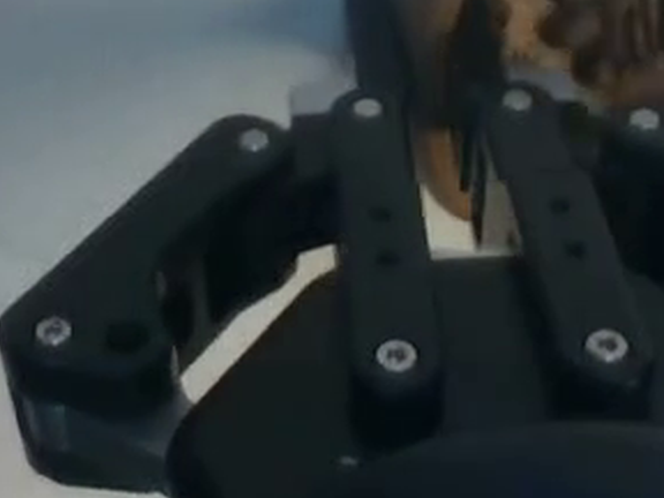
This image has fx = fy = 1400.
Prompt: Identify whichever of the spot at (x=522, y=289) and the spot at (x=180, y=19) lies farther from the camera.
Response: the spot at (x=180, y=19)

Prompt: How far back from the lens is the spot at (x=164, y=139), in mm?
Response: ~277 mm

Prompt: what depth is the spot at (x=141, y=446) at
Answer in mm.
Response: ~162 mm

Prompt: What's the range from the camera to the spot at (x=234, y=107), in mm?
Response: ~275 mm

